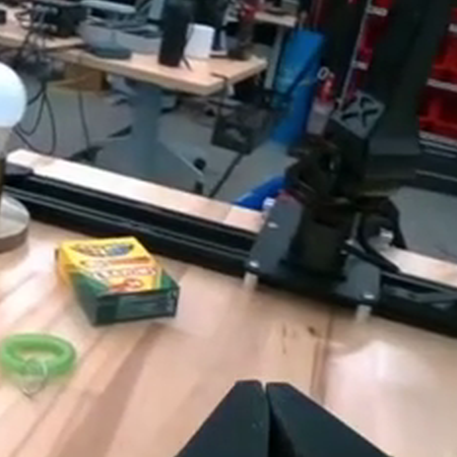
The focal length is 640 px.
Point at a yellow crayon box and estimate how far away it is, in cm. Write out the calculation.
Pixel: (127, 290)
Opposite edges: (70, 285), (166, 273)
Apparent size = sqrt((166 - 70)**2 + (285 - 273)**2) = 97 px
Actual size ~ 7.9 cm
Distance = focal length * actual size / apparent size = 640 * 7.9 / 97 = 52.1 cm
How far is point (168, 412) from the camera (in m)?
0.423
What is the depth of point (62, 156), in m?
3.207
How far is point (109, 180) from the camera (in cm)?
77.5
